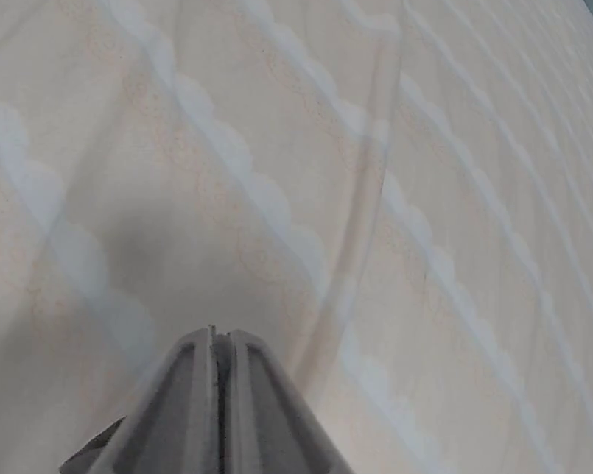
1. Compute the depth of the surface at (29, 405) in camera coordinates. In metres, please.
Measured from the camera, the surface at (29, 405) is 0.106 metres away.
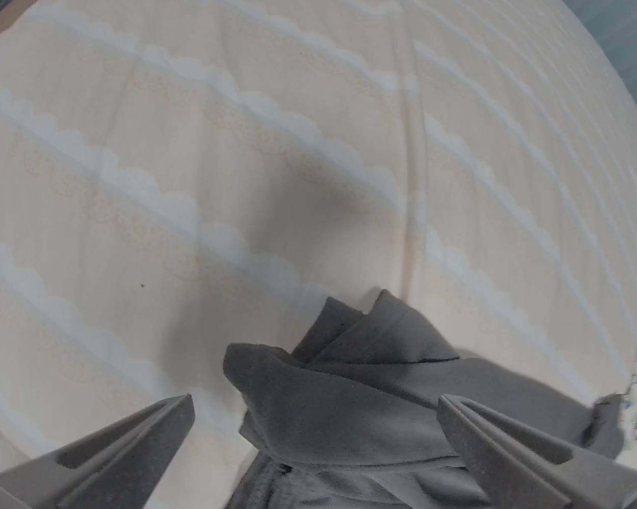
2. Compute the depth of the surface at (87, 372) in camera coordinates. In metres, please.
Measured from the camera, the surface at (87, 372) is 0.097 metres away.
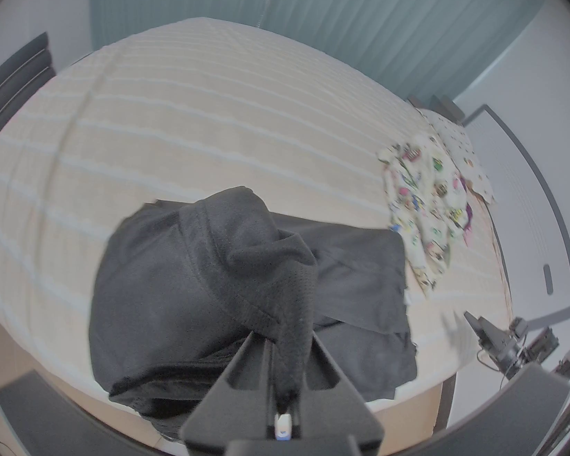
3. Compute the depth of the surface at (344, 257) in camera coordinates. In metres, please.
Measured from the camera, the surface at (344, 257) is 0.212 metres away.
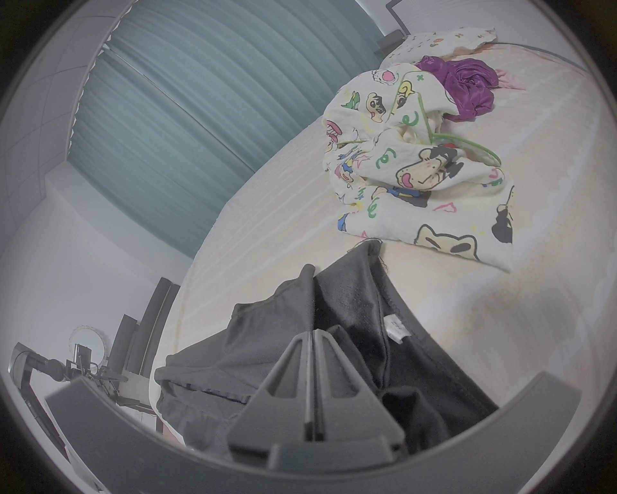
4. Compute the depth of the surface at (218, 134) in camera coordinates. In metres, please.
Measured from the camera, the surface at (218, 134) is 1.178 metres away.
